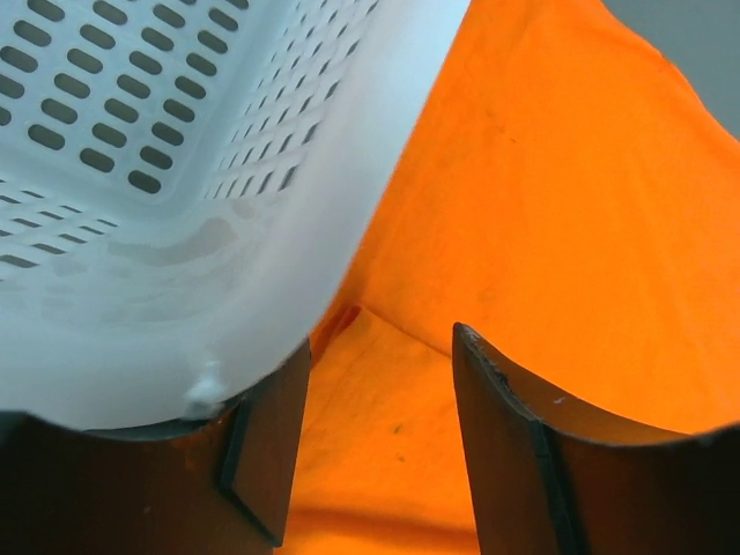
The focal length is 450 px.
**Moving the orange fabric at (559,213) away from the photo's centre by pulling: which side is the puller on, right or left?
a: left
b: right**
b

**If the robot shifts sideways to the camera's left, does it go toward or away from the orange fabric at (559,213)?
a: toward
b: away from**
b

